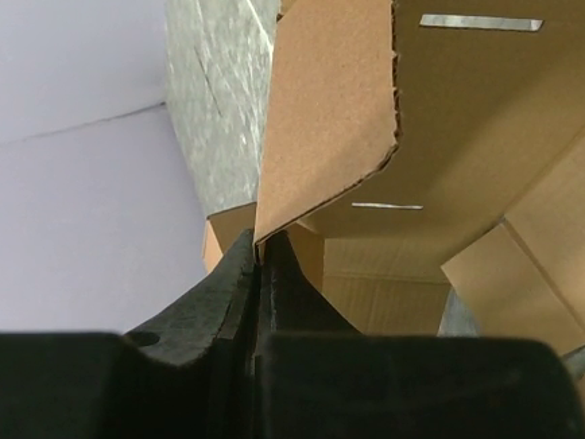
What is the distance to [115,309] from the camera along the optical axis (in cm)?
80.3

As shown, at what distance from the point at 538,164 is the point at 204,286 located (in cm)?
14.3

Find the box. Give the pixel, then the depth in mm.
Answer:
(488,127), 173 mm

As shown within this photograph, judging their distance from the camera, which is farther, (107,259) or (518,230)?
(107,259)

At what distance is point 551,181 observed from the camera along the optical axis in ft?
0.640

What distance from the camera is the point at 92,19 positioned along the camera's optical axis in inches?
27.19

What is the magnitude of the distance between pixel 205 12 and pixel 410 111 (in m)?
0.439

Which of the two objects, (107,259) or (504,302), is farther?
(107,259)

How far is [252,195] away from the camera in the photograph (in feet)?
1.873

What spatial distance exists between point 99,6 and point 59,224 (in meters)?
0.346

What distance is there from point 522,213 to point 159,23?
67.0 cm

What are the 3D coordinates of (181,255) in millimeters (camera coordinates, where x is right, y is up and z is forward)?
(-178, -56, 852)

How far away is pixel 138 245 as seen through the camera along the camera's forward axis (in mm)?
843

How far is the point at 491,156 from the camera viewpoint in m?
0.188

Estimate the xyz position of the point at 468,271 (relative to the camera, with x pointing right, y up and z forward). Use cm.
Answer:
(8.4, -2.4, 25.6)

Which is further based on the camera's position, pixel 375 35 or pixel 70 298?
pixel 70 298

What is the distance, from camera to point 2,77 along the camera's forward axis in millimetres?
720

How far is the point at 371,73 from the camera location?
3.52 inches
